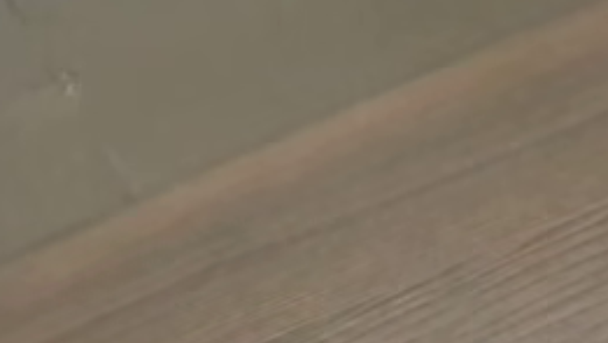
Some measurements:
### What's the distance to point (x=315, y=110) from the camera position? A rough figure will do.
0.63m

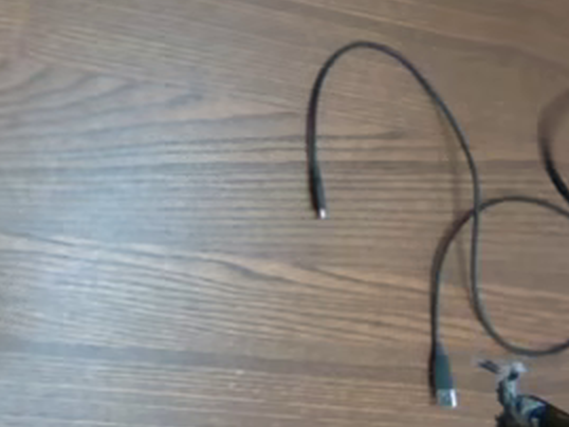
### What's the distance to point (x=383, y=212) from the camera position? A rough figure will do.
0.59m

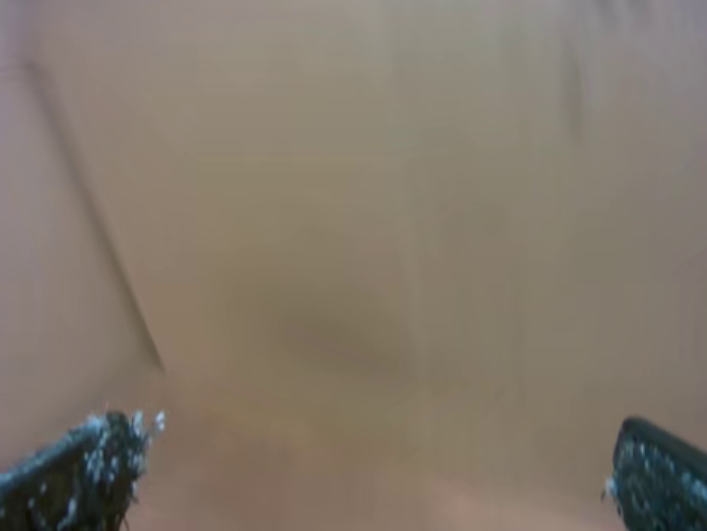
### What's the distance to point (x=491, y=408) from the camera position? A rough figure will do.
0.64m

